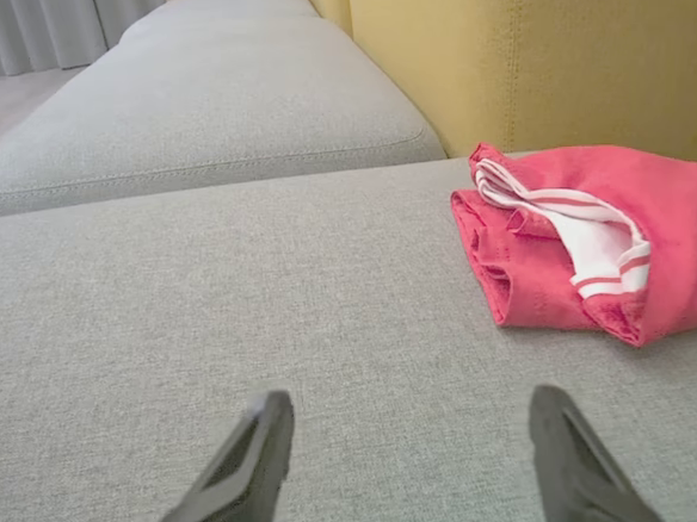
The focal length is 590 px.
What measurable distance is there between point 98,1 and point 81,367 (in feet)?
12.82

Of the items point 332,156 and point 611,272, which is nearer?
point 611,272

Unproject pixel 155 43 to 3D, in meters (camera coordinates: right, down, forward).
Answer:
(-0.384, -0.431, 1.303)

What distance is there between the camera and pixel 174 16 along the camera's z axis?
182.0 centimetres

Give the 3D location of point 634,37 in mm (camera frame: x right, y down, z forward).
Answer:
(283, -221, 596)

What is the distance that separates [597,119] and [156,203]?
45.4cm

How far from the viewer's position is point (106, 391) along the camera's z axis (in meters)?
0.24

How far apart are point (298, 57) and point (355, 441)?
0.90 m

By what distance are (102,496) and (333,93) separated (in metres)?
0.68

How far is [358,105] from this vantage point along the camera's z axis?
2.537ft

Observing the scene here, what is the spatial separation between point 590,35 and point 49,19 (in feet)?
12.30

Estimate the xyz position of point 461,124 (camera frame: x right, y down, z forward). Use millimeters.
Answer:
(134, -159, 720)

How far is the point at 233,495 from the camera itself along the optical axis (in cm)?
8.1

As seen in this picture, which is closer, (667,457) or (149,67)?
(667,457)

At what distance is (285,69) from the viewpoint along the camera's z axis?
0.94 meters

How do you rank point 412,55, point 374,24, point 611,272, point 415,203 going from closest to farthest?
point 611,272 → point 415,203 → point 412,55 → point 374,24

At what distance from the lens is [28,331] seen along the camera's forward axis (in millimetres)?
286

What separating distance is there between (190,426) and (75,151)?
1.854 ft

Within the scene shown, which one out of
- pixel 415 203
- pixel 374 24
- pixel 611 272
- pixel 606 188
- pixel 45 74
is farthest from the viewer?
pixel 45 74

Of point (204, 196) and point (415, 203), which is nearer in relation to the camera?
point (415, 203)

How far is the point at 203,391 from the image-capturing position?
238mm

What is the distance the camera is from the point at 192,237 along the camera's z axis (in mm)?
369

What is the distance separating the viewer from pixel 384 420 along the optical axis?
0.714 feet
